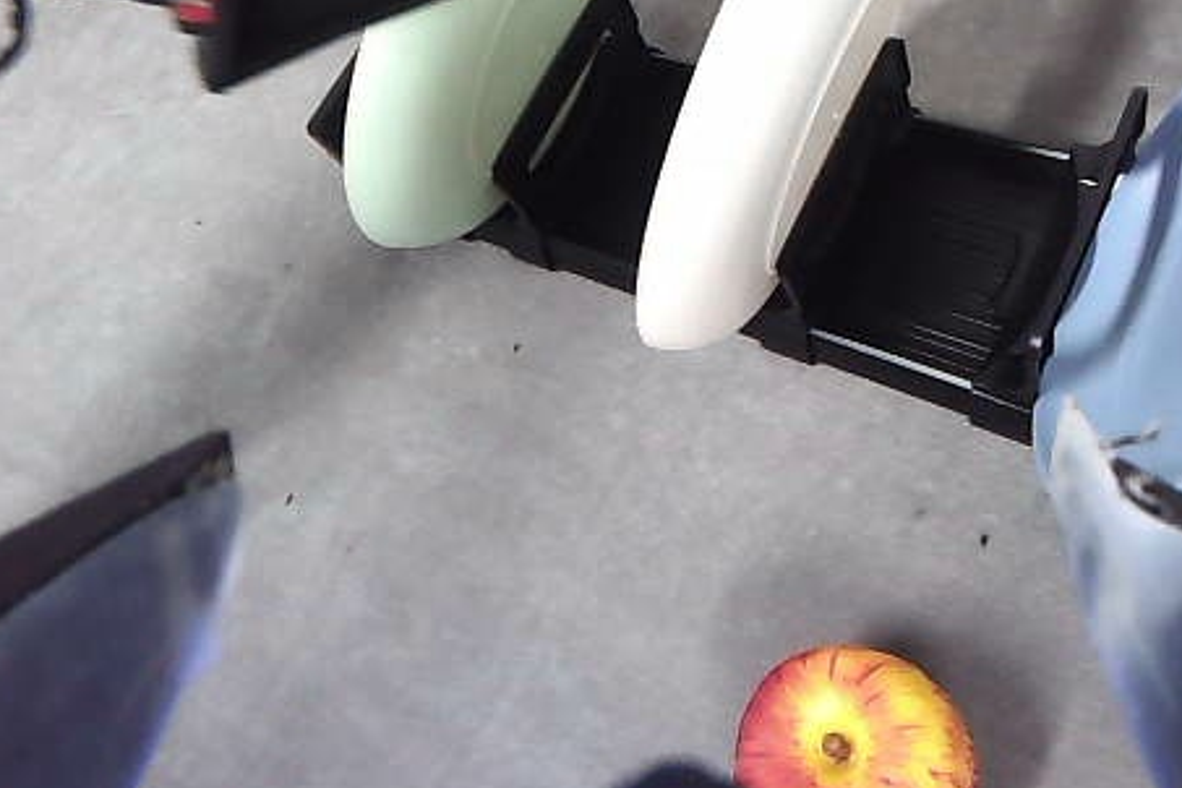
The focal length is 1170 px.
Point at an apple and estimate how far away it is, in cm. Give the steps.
Location: (859, 757)
Endpoints: (737, 756), (974, 756)
Apparent size = 974 - 737 = 237 px
Actual size: about 7.0 cm
Depth = focal length * actual size / apparent size = 1170 * 7.0 / 237 = 34.6 cm
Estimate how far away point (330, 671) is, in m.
0.478
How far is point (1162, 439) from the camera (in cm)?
31.8
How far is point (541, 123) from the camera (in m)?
0.504
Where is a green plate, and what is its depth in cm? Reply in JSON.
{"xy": [494, 9], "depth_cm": 41.8}
